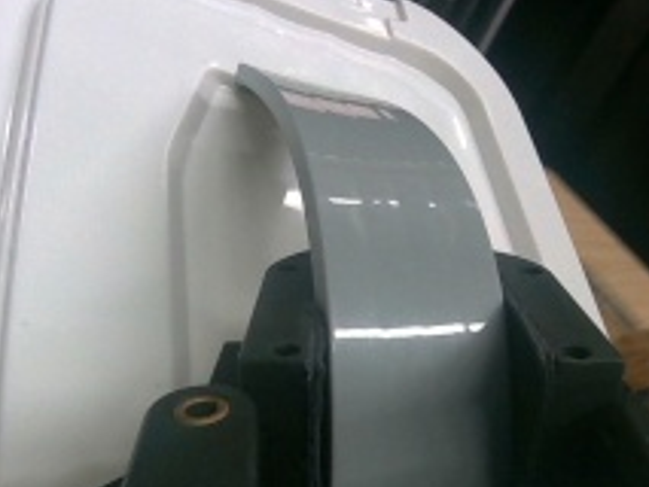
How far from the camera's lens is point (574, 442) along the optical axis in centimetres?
7.2

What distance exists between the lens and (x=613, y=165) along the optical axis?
1.44 metres

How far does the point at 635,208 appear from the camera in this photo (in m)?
1.41

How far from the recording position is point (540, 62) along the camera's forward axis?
5.097ft

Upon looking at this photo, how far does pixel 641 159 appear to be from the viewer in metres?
1.40

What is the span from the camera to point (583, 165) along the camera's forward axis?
149.5 centimetres
